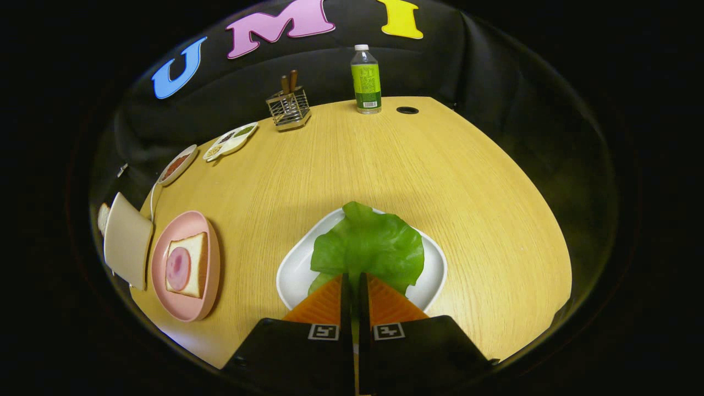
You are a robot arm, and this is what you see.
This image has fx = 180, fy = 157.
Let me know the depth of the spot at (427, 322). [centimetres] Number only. 6.4
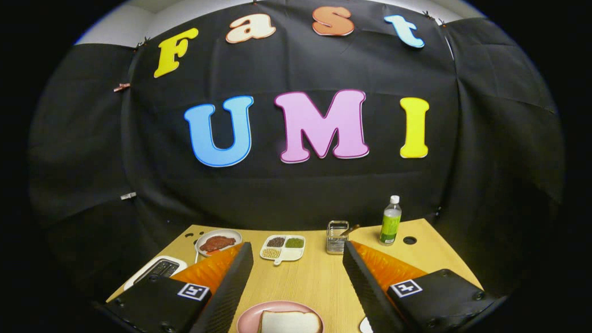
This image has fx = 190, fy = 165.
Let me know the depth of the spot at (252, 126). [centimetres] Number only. 75.4
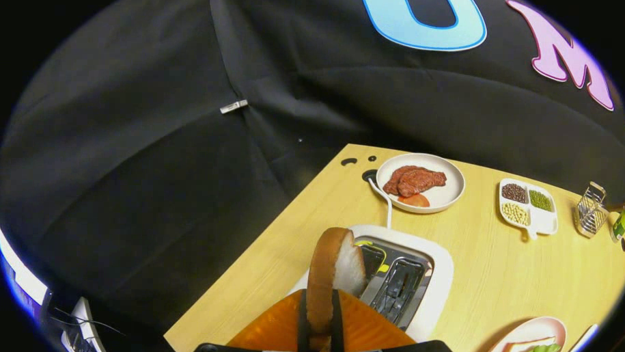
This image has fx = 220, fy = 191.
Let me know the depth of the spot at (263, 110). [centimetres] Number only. 77.4
